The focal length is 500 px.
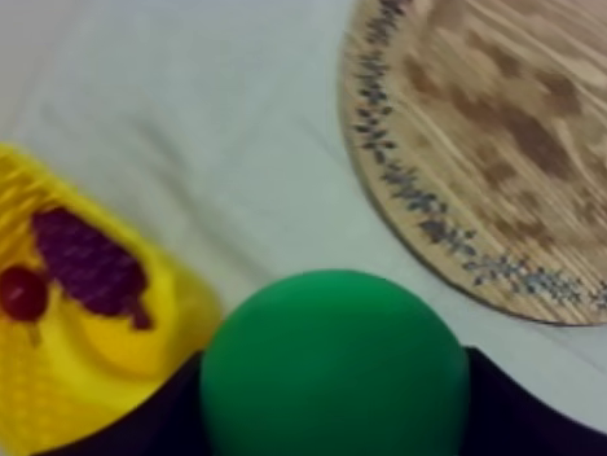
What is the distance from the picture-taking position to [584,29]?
0.987 ft

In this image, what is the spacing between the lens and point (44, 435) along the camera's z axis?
314 mm

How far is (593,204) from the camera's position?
300 millimetres

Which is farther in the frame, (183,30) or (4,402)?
(183,30)

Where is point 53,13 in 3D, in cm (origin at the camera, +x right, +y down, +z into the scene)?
(-23.8, -20.3, 40.1)

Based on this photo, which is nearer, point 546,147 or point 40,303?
point 546,147

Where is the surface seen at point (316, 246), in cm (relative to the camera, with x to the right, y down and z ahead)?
(0.9, 1.3, 36.0)

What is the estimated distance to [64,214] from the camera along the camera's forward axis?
1.139ft

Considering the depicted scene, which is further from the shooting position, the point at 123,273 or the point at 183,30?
the point at 183,30

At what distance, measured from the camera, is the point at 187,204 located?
388 millimetres

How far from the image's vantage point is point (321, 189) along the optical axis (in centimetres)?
36.1

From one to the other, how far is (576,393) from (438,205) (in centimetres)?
16.6

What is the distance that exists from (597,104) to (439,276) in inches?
6.60

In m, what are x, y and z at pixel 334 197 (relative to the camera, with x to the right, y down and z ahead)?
(0.022, -0.022, 0.359)

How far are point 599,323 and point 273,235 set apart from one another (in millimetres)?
242

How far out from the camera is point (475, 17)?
12.92 inches

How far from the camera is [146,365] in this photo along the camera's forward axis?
0.364 meters

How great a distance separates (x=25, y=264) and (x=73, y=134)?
129mm

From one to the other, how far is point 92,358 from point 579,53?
440mm

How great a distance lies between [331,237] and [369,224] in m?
0.028

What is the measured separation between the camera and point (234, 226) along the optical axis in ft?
1.234
